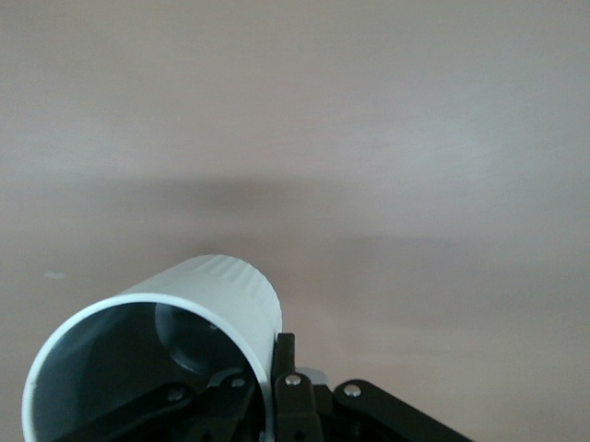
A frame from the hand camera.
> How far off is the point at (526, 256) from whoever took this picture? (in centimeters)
~30.8 centimeters
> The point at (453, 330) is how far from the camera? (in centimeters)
~32.3 centimeters
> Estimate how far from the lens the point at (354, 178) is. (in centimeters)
~31.0 centimeters
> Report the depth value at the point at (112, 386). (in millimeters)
~162 millimeters
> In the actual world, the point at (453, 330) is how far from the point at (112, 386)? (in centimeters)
~27.9 centimeters
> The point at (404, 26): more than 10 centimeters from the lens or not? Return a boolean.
true
